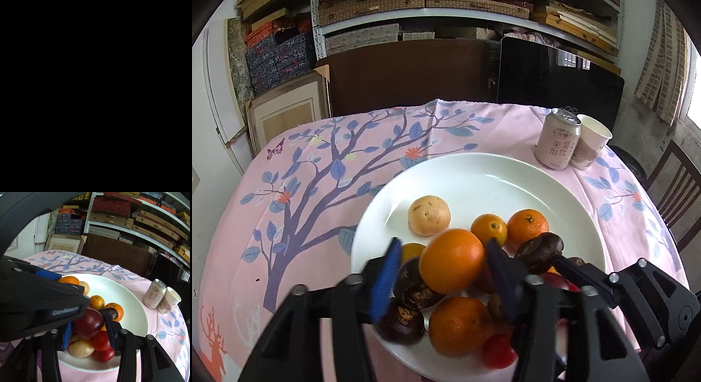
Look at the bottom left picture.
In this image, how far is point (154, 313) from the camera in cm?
24.4

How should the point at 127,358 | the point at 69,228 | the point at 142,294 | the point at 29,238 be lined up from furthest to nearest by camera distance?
the point at 69,228, the point at 29,238, the point at 142,294, the point at 127,358

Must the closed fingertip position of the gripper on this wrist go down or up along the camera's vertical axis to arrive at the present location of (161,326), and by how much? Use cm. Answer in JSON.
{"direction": "down", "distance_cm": 7.1}

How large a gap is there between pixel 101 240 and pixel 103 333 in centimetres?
107.7

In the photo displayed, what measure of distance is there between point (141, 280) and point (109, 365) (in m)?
0.424

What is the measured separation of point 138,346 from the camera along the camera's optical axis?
2.44 inches

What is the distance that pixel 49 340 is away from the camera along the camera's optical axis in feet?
0.190

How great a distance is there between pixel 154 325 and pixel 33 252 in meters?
1.571

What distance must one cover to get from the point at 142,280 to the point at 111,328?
0.415m

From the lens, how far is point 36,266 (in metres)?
0.113

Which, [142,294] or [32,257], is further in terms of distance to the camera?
[32,257]

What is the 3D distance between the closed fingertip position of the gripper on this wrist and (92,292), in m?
0.132

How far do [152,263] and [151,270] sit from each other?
0.274ft

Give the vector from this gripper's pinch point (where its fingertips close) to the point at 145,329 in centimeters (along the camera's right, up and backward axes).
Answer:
(11.4, -4.4, -2.5)

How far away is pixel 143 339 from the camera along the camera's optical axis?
2.64 inches

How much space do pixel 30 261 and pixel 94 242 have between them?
2.782 feet

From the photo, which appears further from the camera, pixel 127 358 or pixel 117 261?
pixel 117 261

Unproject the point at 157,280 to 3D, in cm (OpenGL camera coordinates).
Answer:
(21.5, 2.3, -25.2)

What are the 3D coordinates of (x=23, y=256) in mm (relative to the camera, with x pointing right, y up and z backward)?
(-1034, 470, -944)

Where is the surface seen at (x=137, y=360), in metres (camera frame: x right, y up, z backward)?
(0.088, -0.143, -0.119)

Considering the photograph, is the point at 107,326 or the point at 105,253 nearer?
the point at 107,326

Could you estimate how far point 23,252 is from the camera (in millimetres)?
916

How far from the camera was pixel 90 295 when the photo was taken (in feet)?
0.798

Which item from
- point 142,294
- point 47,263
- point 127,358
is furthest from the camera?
point 47,263

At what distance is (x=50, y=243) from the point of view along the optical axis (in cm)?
115.4

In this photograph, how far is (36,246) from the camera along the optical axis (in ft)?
3.545

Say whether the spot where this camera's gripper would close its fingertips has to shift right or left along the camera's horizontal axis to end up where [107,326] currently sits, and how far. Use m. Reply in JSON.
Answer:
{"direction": "right", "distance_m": 0.021}
